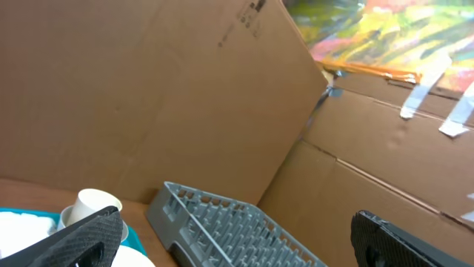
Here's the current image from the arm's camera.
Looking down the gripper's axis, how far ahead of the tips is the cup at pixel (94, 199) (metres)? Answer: About 0.257 metres
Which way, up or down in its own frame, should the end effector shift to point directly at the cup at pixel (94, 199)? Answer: Down
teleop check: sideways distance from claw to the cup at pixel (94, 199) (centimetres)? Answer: 25.4 centimetres to the left
